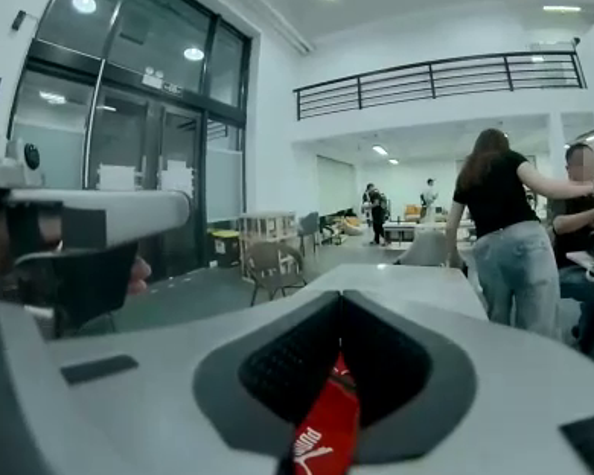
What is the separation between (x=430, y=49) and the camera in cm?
302.6

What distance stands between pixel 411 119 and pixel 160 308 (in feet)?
15.48

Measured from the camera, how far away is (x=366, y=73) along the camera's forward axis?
3.80 metres

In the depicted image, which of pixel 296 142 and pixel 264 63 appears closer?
pixel 264 63

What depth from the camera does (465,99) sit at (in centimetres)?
284.2

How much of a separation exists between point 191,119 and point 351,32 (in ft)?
13.42

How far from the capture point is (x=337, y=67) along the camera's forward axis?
4.17 meters

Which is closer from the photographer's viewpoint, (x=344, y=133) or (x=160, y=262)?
(x=160, y=262)

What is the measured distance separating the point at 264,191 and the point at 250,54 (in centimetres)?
290.4

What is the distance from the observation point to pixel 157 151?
2.90 metres

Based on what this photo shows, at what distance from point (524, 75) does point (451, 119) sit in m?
1.79

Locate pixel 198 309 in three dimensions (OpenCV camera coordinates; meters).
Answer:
(-1.032, 0.780, 2.452)

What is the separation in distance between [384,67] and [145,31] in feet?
14.40

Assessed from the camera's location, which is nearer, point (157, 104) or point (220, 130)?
point (157, 104)

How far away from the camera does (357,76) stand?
154.34 inches

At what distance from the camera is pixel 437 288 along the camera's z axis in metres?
0.83

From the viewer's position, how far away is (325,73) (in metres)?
4.36

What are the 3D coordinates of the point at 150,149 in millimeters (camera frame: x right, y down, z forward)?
(-2049, -1072, 2806)

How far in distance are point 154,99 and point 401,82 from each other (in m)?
4.38

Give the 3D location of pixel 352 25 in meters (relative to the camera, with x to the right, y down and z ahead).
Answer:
(1.111, -4.805, 3.711)

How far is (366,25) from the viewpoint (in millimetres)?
3586
